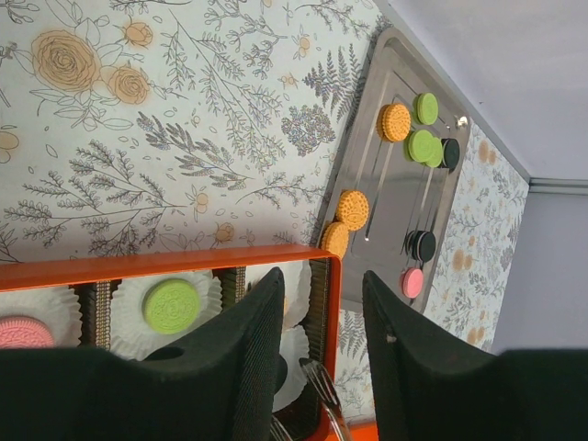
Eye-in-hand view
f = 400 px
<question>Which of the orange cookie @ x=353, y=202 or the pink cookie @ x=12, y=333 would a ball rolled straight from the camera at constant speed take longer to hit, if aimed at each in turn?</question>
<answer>the orange cookie</answer>
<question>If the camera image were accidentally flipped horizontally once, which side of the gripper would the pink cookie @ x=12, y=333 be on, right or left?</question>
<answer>right</answer>
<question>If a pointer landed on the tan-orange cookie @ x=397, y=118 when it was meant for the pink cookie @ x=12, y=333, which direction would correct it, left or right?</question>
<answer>left</answer>
